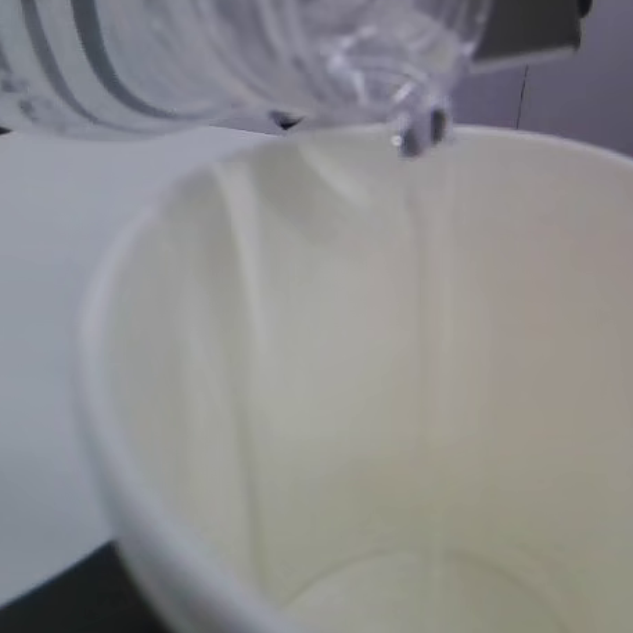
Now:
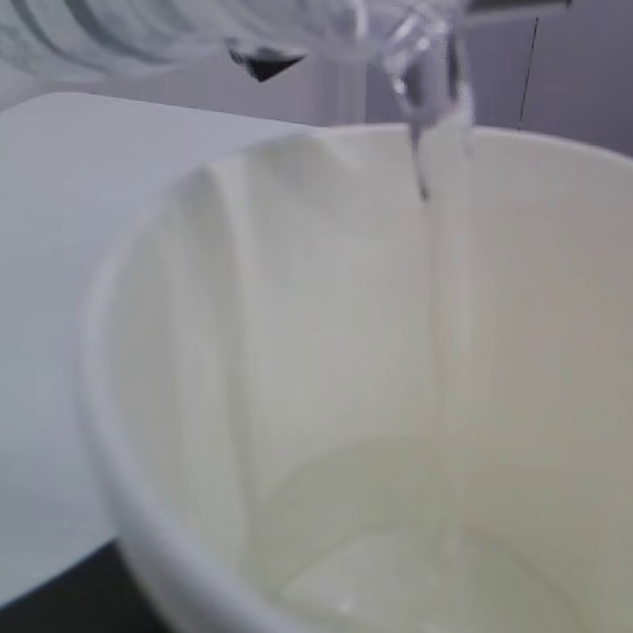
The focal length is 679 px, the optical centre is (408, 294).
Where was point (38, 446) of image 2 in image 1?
[40, 460]
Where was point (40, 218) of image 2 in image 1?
[42, 232]
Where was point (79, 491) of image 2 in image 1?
[82, 504]
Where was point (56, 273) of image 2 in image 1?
[57, 287]
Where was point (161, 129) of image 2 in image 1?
[161, 144]
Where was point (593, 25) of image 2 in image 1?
[588, 39]
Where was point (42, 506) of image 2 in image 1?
[44, 519]
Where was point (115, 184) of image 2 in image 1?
[116, 199]
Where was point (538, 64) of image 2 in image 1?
[533, 77]
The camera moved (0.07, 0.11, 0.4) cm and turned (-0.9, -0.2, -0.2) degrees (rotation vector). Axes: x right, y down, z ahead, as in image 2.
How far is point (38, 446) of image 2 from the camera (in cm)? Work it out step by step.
Same point in image 1: (40, 460)
Lens distortion: small
Corrected for the turn = (40, 460) rotated by (0.9, 0.2, 0.2) degrees = (44, 447)
Parallax in x = 44 - 38 = 6 px, too small to triangulate
Depth by eye ~ 27.8 cm
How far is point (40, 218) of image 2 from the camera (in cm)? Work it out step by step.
Same point in image 1: (42, 232)
Lens distortion: small
Corrected for the turn = (42, 232) rotated by (0.9, 0.2, 0.2) degrees = (45, 220)
Parallax in x = 45 - 40 = 5 px, too small to triangulate
Depth by eye ~ 43.8 cm
